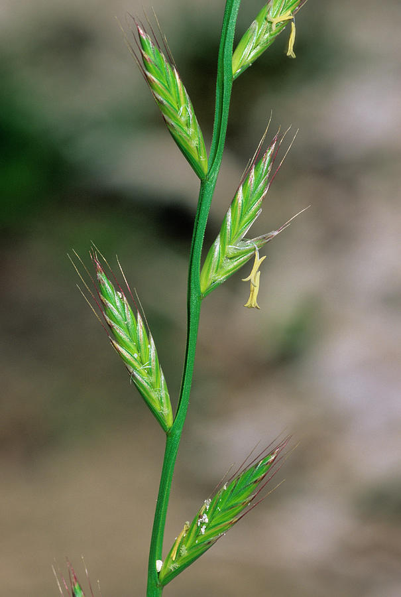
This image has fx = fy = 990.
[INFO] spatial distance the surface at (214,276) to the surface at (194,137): 1cm.
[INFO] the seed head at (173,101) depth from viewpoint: 8cm.
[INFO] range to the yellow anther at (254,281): 8cm.
